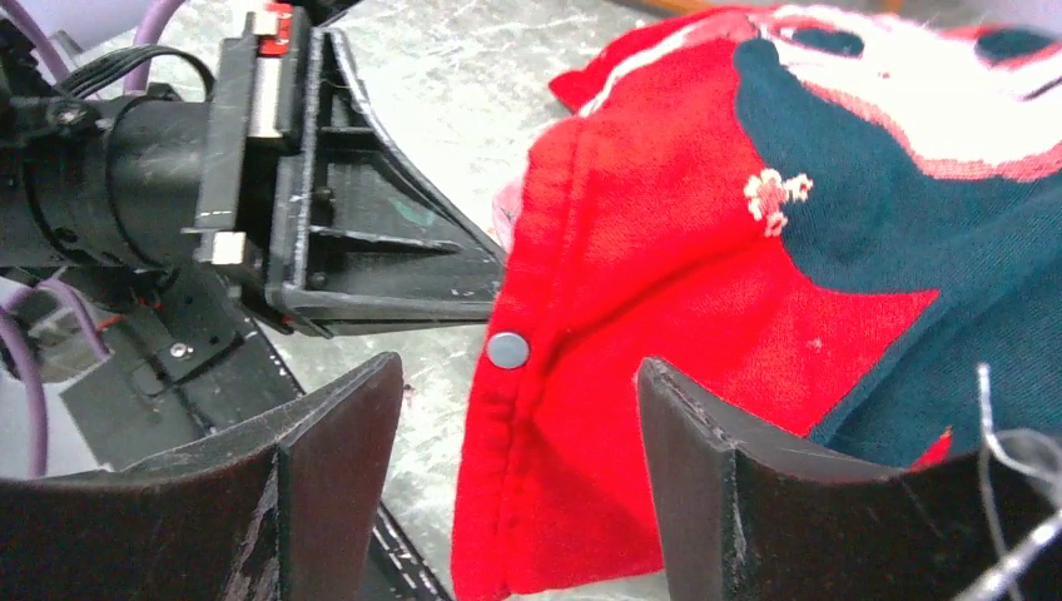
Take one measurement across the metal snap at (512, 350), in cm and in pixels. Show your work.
Actual size: about 1.4 cm
Edges: (487, 350), (529, 350)
Size in the image = 529 - 487 = 42 px
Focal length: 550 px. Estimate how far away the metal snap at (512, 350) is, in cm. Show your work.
Distance from the camera = focal length * actual size / size in the image = 550 * 1.4 / 42 = 18.3 cm
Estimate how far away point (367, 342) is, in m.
0.390
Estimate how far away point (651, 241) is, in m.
0.183
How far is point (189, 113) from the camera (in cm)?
17.6
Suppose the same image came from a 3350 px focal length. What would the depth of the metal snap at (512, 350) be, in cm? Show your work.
Distance from the camera = focal length * actual size / size in the image = 3350 * 1.4 / 42 = 111.7 cm
